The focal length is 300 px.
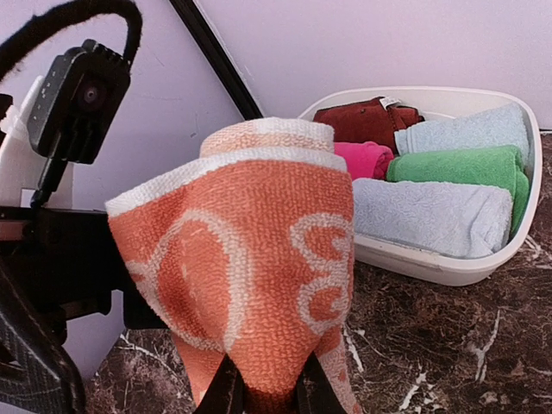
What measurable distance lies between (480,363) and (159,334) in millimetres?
403

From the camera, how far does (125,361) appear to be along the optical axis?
0.378 m

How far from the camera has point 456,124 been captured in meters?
0.298

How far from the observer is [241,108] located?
65.1 centimetres

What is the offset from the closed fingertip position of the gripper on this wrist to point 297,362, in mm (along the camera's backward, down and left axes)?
(25, -12, -7)

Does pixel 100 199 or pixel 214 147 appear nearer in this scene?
pixel 214 147

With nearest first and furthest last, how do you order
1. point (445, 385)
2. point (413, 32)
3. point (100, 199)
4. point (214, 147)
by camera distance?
point (214, 147) < point (445, 385) < point (413, 32) < point (100, 199)

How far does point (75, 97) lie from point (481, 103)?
1.411 feet

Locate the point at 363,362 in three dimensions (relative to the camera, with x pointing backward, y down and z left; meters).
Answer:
(-0.086, 0.052, -0.032)

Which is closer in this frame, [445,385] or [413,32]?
[445,385]

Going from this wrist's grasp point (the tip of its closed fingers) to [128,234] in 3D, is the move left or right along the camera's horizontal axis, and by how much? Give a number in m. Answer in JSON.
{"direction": "left", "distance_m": 0.049}

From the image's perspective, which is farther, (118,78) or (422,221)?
(422,221)

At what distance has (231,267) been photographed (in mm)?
77

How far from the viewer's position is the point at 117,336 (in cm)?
46.7

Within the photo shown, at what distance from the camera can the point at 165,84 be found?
0.509 metres

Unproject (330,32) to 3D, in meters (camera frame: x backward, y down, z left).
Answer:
(-0.420, -0.288, -0.103)

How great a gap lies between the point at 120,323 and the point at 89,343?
7.4cm

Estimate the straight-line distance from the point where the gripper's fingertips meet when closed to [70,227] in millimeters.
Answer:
103

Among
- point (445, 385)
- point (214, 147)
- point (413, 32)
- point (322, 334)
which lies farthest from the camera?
point (413, 32)

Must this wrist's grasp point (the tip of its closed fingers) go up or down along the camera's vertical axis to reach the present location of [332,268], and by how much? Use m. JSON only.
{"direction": "up", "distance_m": 0.034}

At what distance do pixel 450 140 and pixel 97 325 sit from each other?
614 mm

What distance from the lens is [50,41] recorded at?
33.2cm

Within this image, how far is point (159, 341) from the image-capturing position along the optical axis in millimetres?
380

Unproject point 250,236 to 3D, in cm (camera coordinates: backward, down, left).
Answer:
(-7.8, 0.8, 0.5)

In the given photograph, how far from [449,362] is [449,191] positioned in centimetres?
15.4

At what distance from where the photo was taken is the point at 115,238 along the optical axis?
0.327 ft
